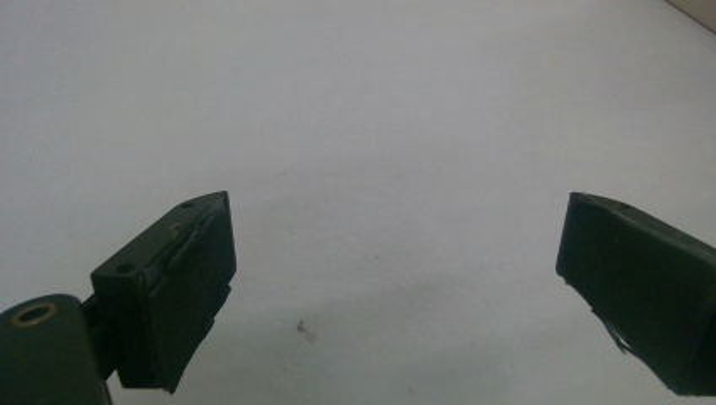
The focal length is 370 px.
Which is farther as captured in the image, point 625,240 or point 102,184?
point 102,184

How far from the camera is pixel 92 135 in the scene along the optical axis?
0.172 m

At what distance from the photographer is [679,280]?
6.6 cm

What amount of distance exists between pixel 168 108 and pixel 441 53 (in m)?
0.161

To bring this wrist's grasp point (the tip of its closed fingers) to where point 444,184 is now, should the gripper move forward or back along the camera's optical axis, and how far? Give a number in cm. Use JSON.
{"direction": "forward", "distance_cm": 5.6}

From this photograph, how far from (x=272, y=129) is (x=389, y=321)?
108 millimetres

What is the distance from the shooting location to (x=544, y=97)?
0.209 meters

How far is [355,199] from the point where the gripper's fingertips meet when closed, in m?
0.049

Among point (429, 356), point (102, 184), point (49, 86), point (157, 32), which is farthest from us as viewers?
point (157, 32)

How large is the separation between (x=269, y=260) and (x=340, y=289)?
29 mm

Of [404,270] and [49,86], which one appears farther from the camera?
[49,86]

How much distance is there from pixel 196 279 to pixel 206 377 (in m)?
0.057

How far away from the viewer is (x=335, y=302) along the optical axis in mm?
132

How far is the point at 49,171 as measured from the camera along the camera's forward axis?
0.159 metres

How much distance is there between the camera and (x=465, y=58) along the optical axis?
0.227 meters

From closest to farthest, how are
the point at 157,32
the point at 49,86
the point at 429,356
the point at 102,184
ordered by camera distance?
the point at 429,356 < the point at 102,184 < the point at 49,86 < the point at 157,32

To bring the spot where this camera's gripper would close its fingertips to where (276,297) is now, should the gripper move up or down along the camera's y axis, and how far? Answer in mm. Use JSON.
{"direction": "down", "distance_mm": 32}

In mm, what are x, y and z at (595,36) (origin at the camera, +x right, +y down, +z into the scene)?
(164, -115, 251)

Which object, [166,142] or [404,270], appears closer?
[404,270]

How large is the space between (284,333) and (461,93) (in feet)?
0.518

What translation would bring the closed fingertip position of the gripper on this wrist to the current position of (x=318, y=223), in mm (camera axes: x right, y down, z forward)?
(-26, 7, 39)

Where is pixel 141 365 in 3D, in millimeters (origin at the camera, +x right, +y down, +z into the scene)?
(-38, 28, 64)

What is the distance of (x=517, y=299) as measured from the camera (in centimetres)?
13.7

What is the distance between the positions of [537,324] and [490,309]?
0.057ft

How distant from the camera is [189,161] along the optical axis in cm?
16.6

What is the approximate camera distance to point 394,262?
14.3cm

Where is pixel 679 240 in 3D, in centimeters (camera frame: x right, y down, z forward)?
(6.0, 0.7, 6.8)
